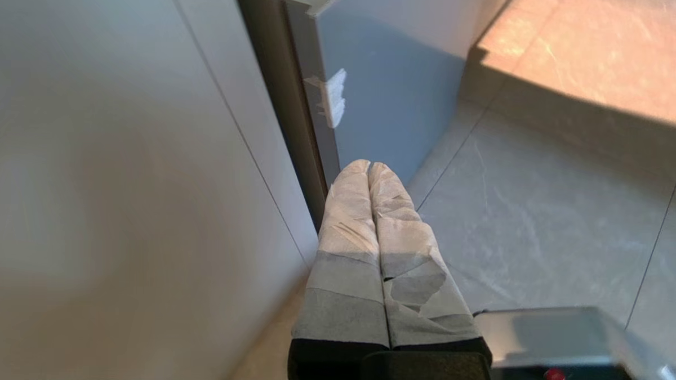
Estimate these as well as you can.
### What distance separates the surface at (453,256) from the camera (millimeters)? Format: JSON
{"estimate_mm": 1093}

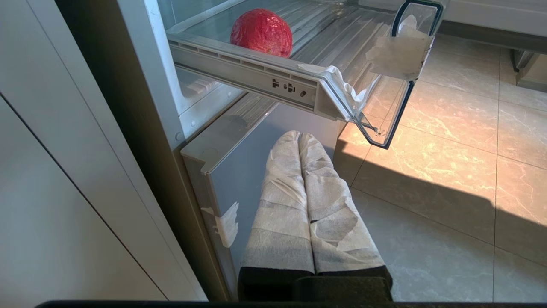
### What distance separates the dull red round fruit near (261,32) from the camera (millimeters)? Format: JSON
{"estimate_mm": 313}

